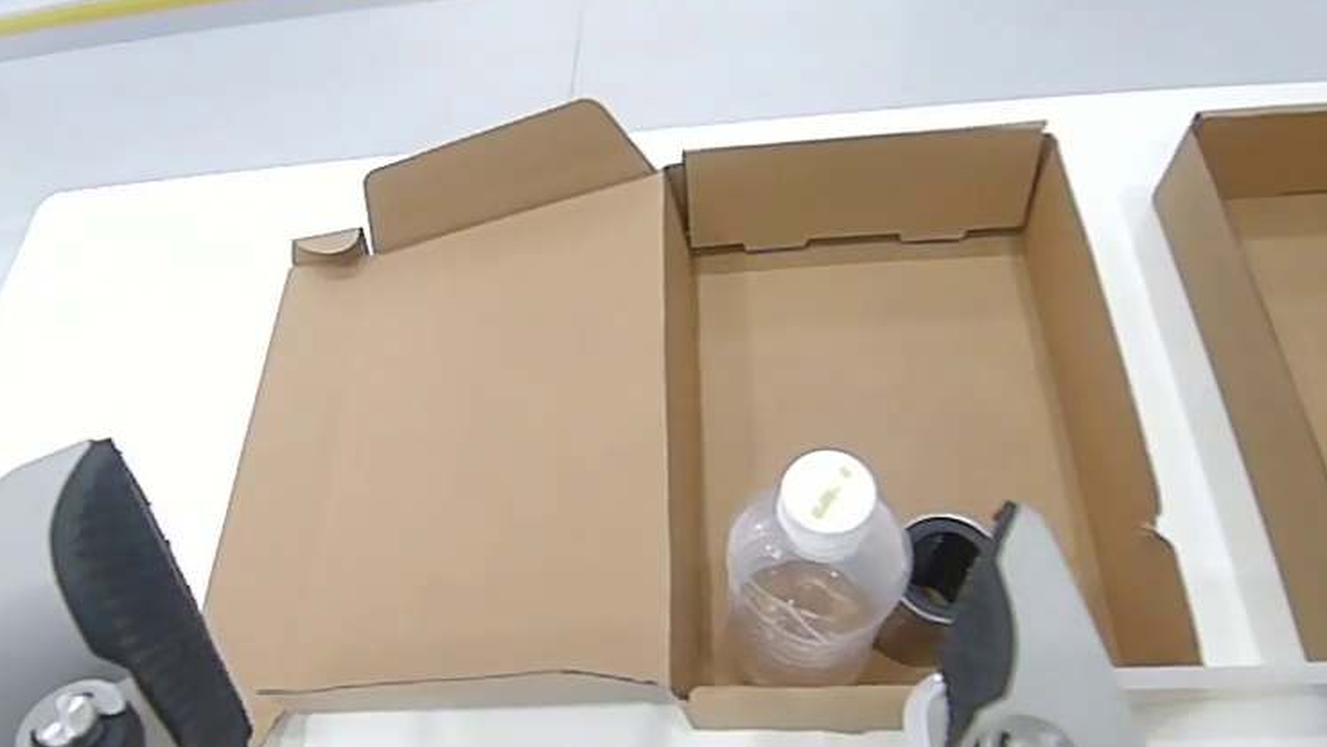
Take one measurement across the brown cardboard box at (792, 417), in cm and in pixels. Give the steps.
Real size ≈ 49.1 cm
Opposite edges: (257, 408), (1137, 424)
Size in the image = sqrt((1137 - 257)^2 + (424 - 408)^2) = 880 px
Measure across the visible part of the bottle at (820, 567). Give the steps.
Real size ≈ 6.6 cm
Opposite edges: (728, 567), (909, 567)
Size in the image = 909 - 728 = 181 px
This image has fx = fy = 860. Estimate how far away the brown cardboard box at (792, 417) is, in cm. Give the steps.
Distance from the camera = focal length * real size / size in the image = 860 * 49.1 / 880 = 48.0 cm
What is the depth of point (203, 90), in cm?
206.6
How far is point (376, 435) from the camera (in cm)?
50.4
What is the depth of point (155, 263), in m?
0.631
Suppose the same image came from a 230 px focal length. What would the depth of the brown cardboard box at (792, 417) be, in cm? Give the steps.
Distance from the camera = focal length * real size / size in the image = 230 * 49.1 / 880 = 12.8 cm
